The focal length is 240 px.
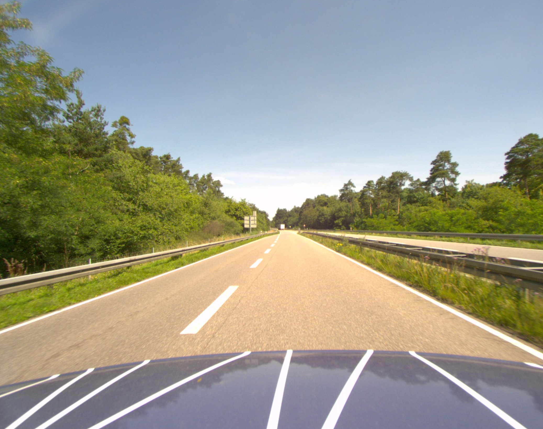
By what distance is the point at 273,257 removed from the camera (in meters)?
13.8

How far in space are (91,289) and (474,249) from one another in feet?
61.6

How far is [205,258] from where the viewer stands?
14.3 metres

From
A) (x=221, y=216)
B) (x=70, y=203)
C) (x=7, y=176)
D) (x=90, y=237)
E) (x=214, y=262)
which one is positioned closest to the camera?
(x=7, y=176)

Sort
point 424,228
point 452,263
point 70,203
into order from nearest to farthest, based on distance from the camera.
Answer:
point 452,263 → point 70,203 → point 424,228

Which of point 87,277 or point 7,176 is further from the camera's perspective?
point 7,176

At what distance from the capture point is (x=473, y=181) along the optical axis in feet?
220

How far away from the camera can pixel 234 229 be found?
44029mm

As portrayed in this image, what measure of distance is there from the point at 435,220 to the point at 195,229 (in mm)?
28888

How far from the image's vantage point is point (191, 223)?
108ft

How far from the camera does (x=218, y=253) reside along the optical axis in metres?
17.0

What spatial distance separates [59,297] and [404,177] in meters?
70.4

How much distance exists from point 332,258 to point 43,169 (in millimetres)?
11968

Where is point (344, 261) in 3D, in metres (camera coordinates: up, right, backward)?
(-2.28, 3.56, -11.15)

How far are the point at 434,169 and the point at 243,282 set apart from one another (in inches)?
2135

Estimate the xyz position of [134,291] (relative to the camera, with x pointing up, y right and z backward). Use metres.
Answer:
(-2.29, -3.98, -7.18)

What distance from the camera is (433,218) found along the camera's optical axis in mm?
24623

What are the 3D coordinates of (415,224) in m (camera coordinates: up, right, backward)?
(-1.36, 19.24, -30.20)

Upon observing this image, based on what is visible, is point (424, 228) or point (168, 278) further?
point (424, 228)

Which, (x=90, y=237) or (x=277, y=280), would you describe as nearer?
(x=277, y=280)

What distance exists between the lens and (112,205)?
2104 centimetres

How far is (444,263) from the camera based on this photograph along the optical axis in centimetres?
516

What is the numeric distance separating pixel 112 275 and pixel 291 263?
6946 millimetres
